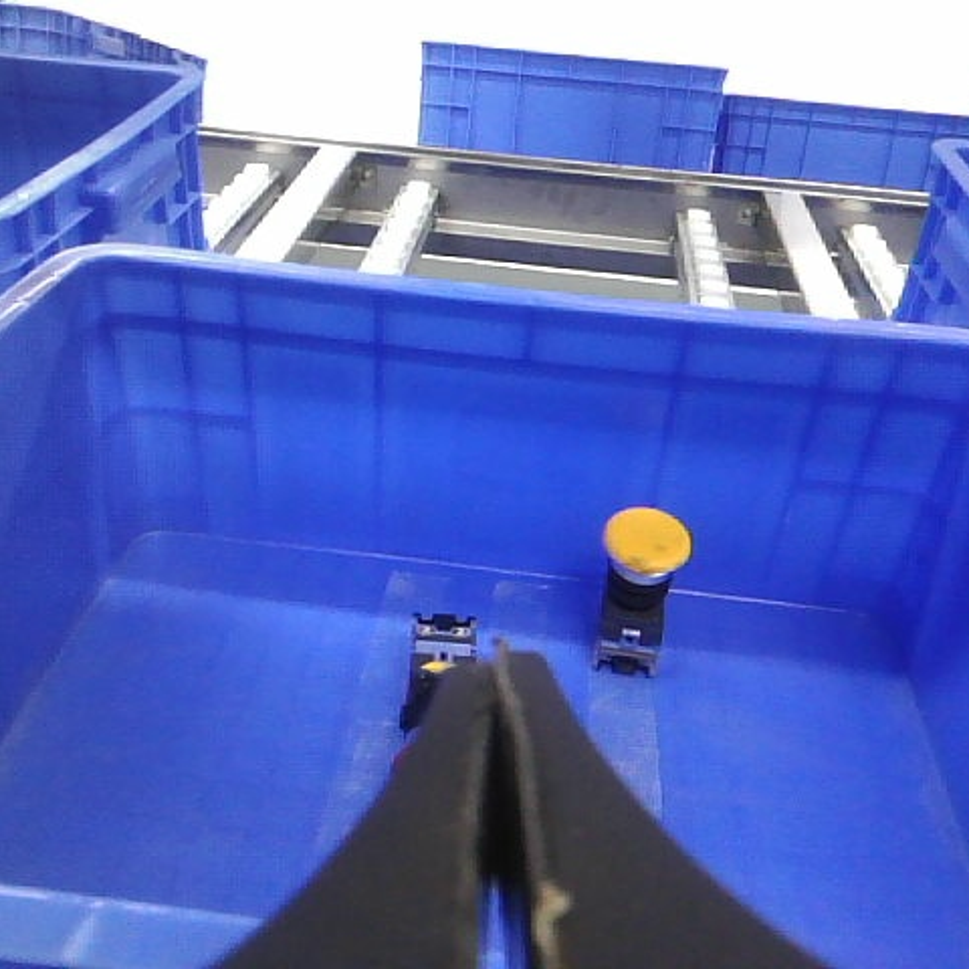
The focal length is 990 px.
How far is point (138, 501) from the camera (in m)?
0.503
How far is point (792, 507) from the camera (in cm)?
46.7
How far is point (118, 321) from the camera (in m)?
0.453
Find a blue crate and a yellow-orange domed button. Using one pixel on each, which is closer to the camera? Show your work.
Blue crate: pixel (519, 101), depth ≈ 115.8 cm
Yellow-orange domed button: pixel (647, 540), depth ≈ 42.2 cm
Compare the depths: 42.2 < 115.8
Answer: yellow-orange domed button
